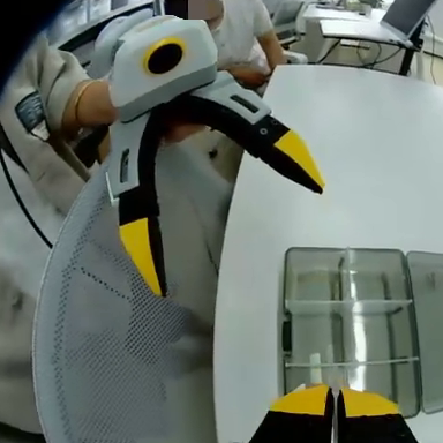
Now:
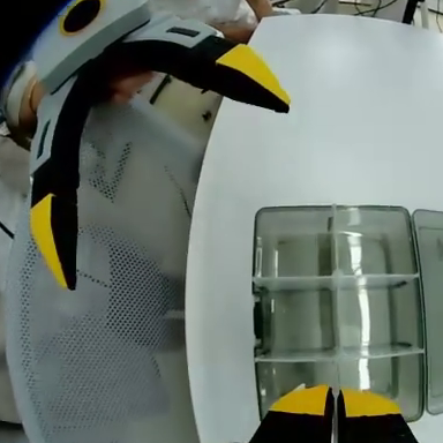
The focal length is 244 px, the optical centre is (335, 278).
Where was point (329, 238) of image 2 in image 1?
[340, 274]
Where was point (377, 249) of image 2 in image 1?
[378, 283]
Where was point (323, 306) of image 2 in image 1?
[335, 329]
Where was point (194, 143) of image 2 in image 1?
[223, 184]
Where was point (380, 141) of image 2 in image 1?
[380, 193]
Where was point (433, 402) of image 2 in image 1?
[428, 404]
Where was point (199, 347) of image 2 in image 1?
[225, 361]
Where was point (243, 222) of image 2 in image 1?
[268, 257]
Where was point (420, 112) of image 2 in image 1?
[413, 165]
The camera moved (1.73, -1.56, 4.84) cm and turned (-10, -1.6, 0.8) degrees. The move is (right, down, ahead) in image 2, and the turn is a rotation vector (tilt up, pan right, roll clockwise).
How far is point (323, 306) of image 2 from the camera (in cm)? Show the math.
In image 1: (335, 329)
Lens distortion: small
Without the rotation = (335, 329) rotated by (10, 1.6, -0.8) degrees = (342, 286)
Disparity in y = 286 − 306 = -20 px
Pixels from centre = 286 − 278 = 8 px
Depth = (focal length × move down − pixels from centre × move ahead) ÷ disparity = (244 × (-1.56) − 8 × 4.84) ÷ (-20) = (-380.64 − 38.72) ÷ (-20) = -419.36 ÷ (-20) = 21.0 cm
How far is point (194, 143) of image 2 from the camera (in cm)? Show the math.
In image 1: (223, 184)
Lens distortion: too large to triangulate
Depth by eye ≈ 21.8 cm
